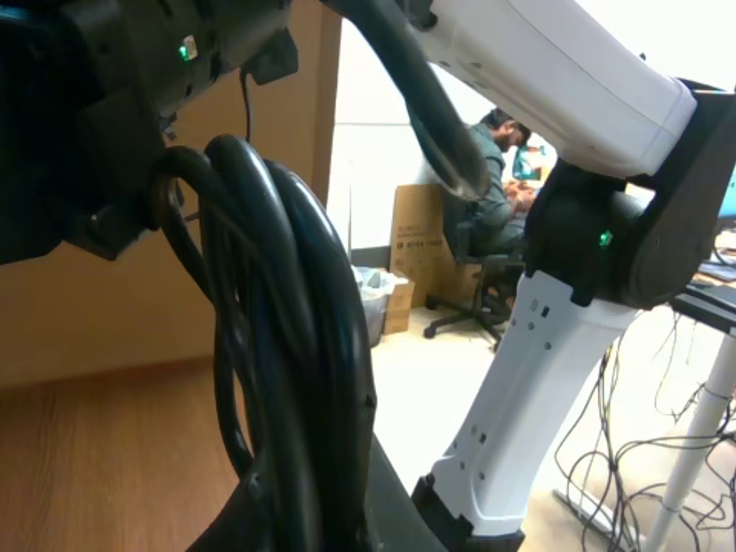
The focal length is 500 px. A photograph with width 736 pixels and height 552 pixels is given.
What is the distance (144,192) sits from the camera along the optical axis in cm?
13.9

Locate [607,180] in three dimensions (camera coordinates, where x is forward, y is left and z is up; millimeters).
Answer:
(334, -155, 62)

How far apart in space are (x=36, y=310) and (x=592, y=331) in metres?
0.743

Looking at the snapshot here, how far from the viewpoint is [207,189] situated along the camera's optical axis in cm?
7.2

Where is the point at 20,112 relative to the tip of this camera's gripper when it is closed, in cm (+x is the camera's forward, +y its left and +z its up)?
(2.8, 8.3, 7.7)

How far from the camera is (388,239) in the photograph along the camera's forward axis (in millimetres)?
2830

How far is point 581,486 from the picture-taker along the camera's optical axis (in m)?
1.656

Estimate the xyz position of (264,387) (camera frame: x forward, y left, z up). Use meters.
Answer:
(0.063, 0.013, -0.014)

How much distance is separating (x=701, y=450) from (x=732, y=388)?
7.00 inches

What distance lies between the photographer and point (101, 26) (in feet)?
0.367

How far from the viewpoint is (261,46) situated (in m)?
0.206

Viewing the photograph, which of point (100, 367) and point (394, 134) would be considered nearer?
point (100, 367)

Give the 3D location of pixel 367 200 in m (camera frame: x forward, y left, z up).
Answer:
(2.696, 0.009, 0.408)

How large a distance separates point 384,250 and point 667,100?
100.97 inches

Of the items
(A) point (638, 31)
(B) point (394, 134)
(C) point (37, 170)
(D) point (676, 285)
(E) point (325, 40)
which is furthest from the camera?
(A) point (638, 31)

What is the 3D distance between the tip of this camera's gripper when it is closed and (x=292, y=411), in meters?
0.036

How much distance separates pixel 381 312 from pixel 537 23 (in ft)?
7.655

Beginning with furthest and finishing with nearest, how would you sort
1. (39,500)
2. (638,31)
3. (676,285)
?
(638,31) → (39,500) → (676,285)

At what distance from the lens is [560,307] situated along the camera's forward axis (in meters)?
0.341

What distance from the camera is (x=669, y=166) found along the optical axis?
1.003ft

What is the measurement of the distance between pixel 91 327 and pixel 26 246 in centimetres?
70.7

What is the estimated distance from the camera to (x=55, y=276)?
0.702 metres

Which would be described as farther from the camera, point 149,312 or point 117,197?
point 149,312

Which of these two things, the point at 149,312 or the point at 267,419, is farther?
the point at 149,312

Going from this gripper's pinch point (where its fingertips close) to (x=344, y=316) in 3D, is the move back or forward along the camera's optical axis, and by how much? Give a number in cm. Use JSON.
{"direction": "back", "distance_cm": 3.1}

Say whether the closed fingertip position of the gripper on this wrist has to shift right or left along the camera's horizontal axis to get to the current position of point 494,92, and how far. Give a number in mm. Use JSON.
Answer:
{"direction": "right", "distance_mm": 73}

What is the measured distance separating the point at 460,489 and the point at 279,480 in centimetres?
36.2
